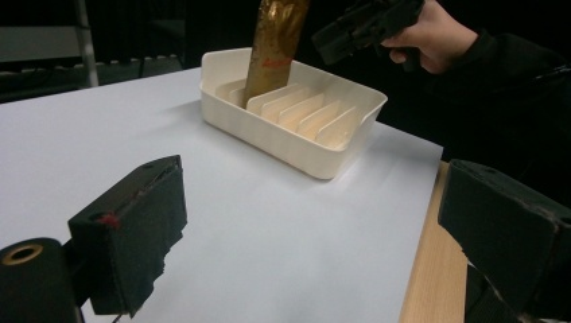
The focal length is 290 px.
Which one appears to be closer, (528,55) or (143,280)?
(143,280)

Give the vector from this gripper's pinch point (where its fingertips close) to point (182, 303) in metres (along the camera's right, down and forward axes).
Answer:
(-0.082, 0.092, 0.090)

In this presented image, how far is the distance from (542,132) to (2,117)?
2.118 feet

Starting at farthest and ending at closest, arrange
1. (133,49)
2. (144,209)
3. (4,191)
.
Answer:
(133,49) > (4,191) > (144,209)

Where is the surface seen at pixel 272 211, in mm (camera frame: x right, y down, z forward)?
(-13, 51, 300)

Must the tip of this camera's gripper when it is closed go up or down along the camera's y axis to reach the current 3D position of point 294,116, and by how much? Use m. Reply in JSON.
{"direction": "up", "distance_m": 0.066}

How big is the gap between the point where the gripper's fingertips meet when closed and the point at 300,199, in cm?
21.3

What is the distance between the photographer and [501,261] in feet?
0.236

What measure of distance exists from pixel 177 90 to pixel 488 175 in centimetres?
49.9

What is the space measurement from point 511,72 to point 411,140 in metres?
0.197

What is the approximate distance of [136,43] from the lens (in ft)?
7.593

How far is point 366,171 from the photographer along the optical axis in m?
0.403

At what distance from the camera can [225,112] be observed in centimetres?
38.4

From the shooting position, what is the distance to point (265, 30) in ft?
1.136

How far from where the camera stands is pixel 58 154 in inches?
12.05

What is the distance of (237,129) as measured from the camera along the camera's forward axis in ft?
1.271

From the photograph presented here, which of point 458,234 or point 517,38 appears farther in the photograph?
point 517,38

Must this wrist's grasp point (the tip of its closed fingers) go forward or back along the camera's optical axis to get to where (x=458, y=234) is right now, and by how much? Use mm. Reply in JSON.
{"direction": "back", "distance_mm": 26}

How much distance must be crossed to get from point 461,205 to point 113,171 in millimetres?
315

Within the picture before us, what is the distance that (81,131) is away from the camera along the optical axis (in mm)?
349

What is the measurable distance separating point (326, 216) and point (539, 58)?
1.007 feet

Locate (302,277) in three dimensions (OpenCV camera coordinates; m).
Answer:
(0.014, 0.096, 0.241)

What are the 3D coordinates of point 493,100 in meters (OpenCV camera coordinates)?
(0.260, -0.077, 0.363)

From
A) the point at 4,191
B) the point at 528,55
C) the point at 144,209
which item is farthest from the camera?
the point at 528,55

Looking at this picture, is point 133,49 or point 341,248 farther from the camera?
point 133,49

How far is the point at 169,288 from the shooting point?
21.0 centimetres

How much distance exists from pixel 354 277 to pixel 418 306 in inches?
2.72
